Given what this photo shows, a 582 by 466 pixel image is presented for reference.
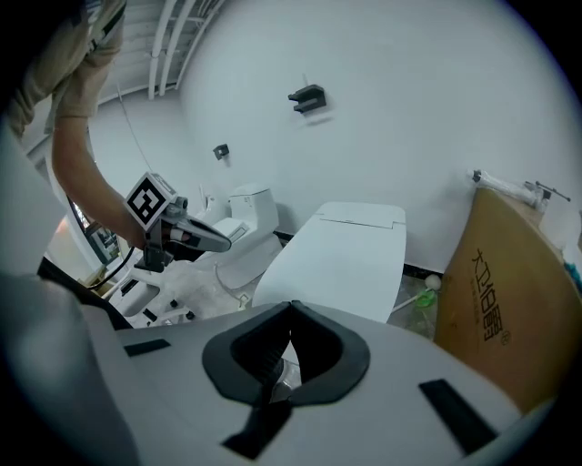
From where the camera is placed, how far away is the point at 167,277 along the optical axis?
53.45 inches

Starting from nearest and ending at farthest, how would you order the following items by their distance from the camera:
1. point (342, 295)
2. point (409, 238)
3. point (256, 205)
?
point (342, 295) → point (409, 238) → point (256, 205)

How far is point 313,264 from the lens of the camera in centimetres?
40.6

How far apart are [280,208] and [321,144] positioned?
0.67 m

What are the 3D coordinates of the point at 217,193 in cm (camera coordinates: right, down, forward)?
(-118.1, -67.0, 199.4)

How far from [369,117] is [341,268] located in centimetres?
68.2

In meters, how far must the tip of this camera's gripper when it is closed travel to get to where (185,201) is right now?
0.27

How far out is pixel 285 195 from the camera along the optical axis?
109.6cm

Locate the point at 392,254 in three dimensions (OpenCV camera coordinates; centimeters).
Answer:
(29.2, 5.5, 34.7)

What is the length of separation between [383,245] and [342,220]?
0.669ft

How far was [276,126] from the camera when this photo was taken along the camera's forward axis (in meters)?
0.79

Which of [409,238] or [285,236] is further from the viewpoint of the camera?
[285,236]

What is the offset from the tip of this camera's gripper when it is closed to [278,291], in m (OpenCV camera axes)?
(-0.028, 0.099, 0.249)

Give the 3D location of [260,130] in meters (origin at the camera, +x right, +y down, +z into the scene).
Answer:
(-0.238, -0.795, 0.885)

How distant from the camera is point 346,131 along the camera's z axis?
575mm

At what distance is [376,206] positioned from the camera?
0.58 m

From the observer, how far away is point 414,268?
0.69m

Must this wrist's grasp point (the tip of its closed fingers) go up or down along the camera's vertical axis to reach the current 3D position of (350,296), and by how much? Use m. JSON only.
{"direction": "down", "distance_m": 0.089}

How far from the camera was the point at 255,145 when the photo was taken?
99.5 cm

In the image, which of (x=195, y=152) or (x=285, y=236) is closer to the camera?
(x=285, y=236)

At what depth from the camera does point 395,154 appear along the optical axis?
19.51 inches

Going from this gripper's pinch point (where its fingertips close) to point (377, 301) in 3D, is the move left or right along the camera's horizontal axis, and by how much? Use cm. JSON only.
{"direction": "right", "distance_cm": 19.7}

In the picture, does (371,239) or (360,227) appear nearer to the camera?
(371,239)

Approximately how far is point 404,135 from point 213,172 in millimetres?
2136

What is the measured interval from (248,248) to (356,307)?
0.82 meters

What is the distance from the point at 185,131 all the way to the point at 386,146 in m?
2.77

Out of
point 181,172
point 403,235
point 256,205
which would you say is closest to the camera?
point 403,235
